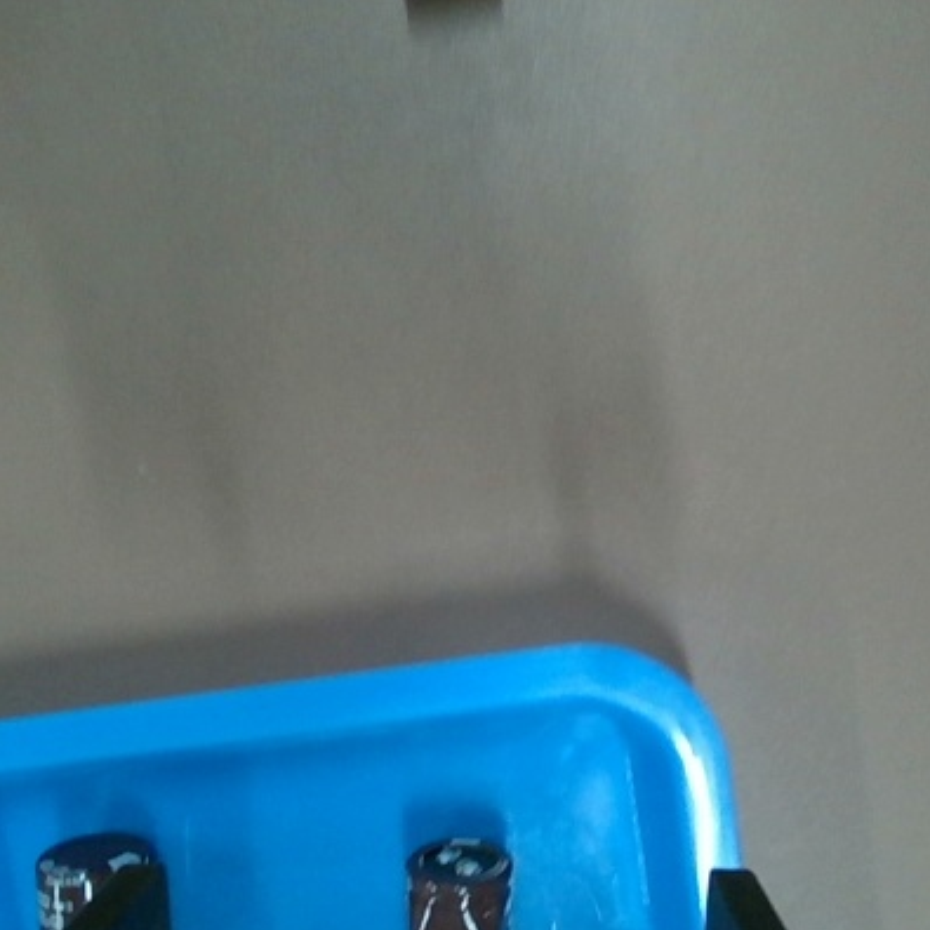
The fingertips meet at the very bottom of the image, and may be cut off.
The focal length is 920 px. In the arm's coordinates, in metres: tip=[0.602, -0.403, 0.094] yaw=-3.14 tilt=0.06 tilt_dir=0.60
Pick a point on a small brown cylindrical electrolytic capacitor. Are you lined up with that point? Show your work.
Small brown cylindrical electrolytic capacitor: at (457, 879)
Going straight down, the gripper lands at: (475, 745)
Offset right in the image ≈ -0.003 m
Offset up in the image ≈ -0.029 m
Image right, in the arm's axes = (cos(yaw), sin(yaw)) = (cos(-3.14), sin(-3.14)) = (-1.000, -0.002)
Image up, in the arm's axes = (-sin(yaw), cos(yaw)) = (0.002, -1.000)
Move = offset right × image right + offset up × image up = -0.003 × (-1.000, -0.002) + (-0.029) × (0.002, -1.000) = (0.003, 0.029) m
Target = tip + move = (0.602, -0.403) + (0.003, 0.029) = (0.605, -0.374) m
Distance to move = √(0.003² + 0.029²) = 0.029 m
Lined up (within 0.02 m)? 0.029 ≥ 0.02, so no
